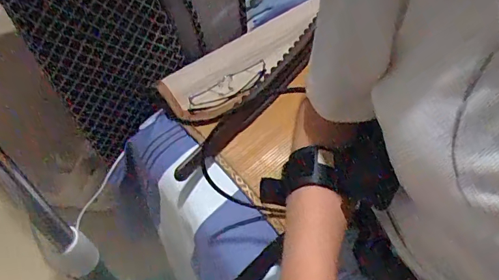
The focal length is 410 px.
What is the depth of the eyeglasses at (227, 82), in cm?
60.6
